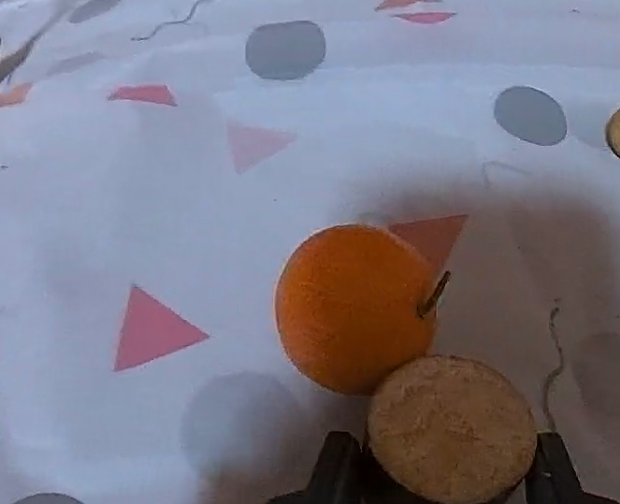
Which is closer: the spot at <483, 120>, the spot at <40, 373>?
spot at <40, 373>
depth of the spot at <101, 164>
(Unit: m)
0.187
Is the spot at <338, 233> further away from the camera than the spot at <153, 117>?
No
